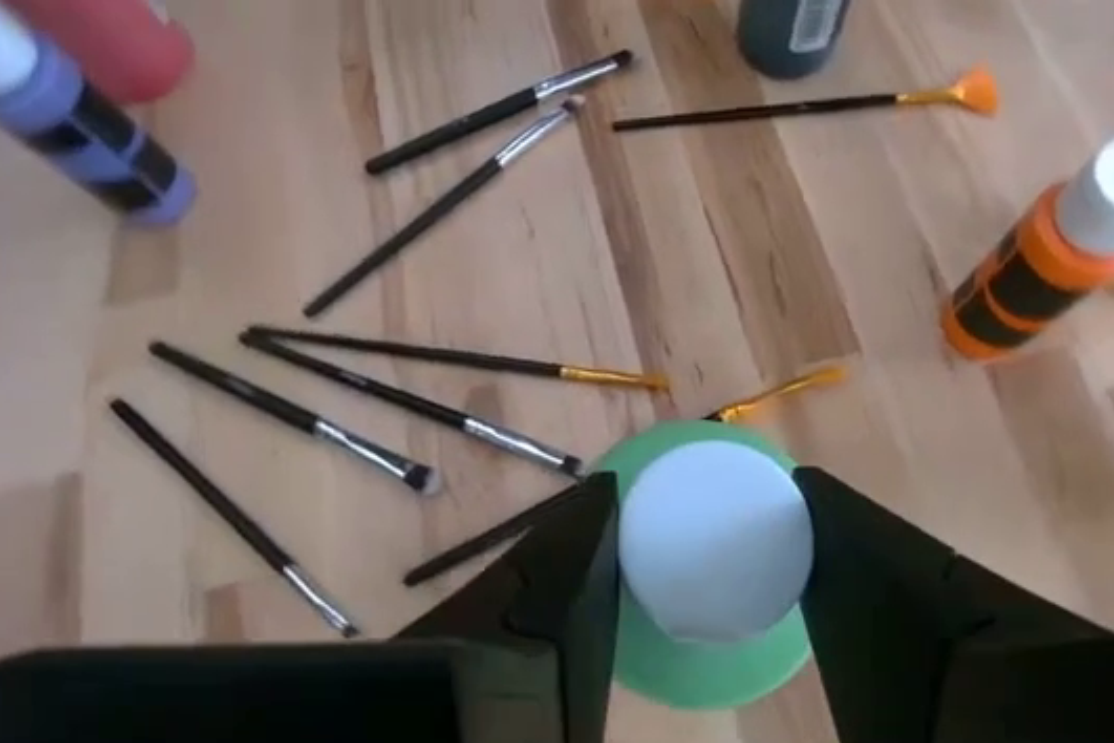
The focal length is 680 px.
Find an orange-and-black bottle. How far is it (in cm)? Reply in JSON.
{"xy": [1066, 250], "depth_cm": 20.6}
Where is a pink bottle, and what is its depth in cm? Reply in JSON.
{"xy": [129, 45], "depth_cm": 29.7}
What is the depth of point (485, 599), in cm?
6.5
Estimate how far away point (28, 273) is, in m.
0.29
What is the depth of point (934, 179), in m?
0.30
